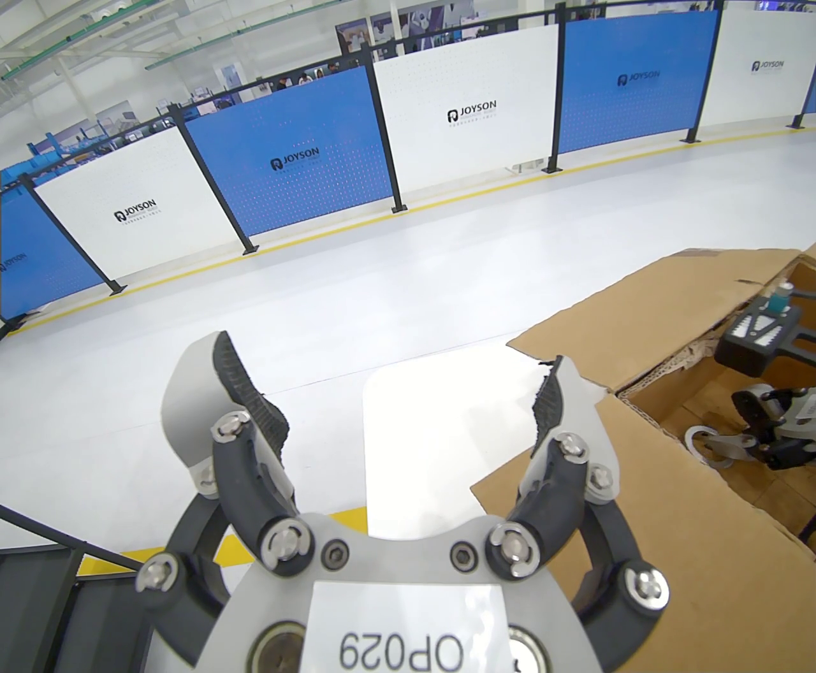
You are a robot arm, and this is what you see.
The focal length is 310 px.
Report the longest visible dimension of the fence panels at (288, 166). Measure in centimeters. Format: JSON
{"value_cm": 139.7}
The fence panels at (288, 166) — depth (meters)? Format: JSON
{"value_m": 2.429}
